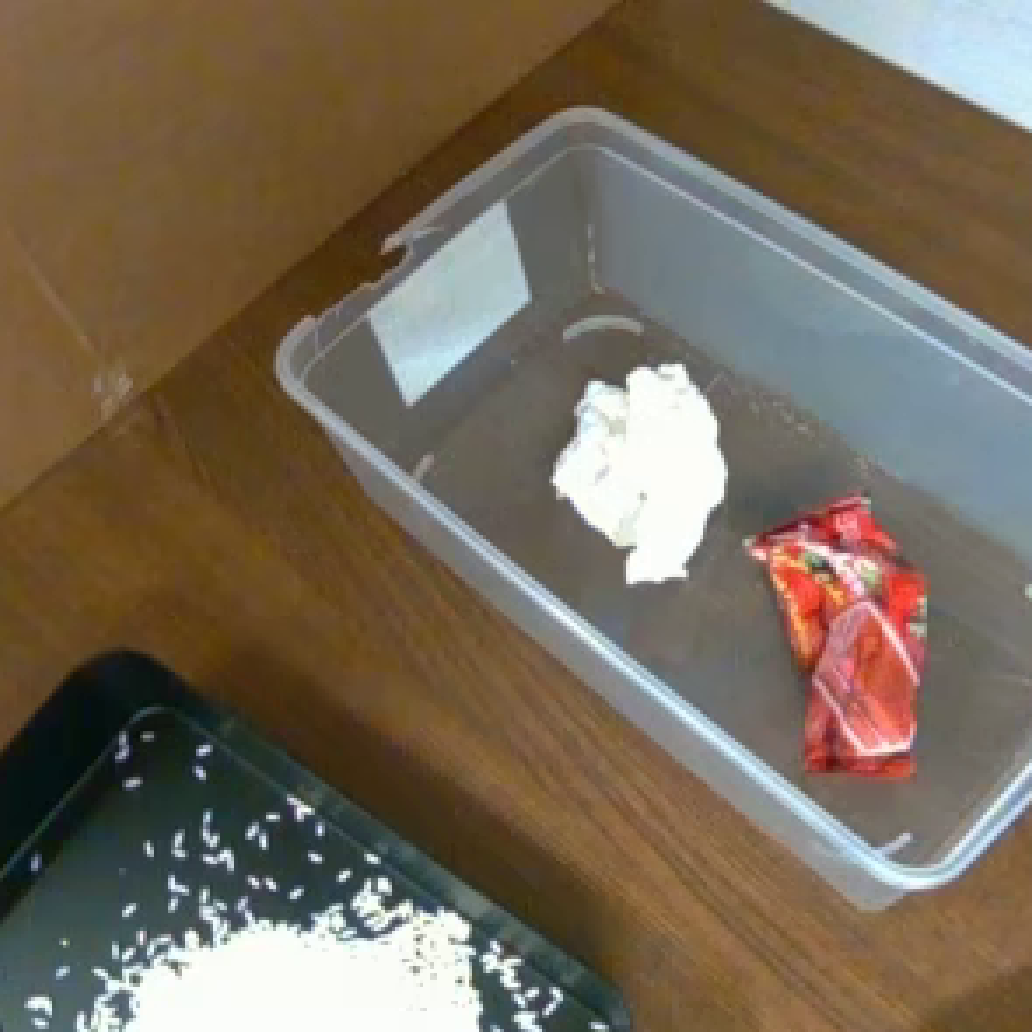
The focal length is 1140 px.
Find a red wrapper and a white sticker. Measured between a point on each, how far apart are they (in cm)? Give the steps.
Red wrapper: pixel (841, 578), depth: about 44.2 cm
White sticker: pixel (463, 295), depth: about 50.7 cm
Difference across the image: about 20.0 cm
Depth difference = 50.7 - 44.2 = 6.5 cm
Straight-line distance = sqrt(difference across the image^2 + depth difference^2) = sqrt(20.0^2 + 6.5^2) = 21.0 cm
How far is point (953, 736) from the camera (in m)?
0.446
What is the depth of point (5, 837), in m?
0.451
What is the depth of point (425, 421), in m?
0.529
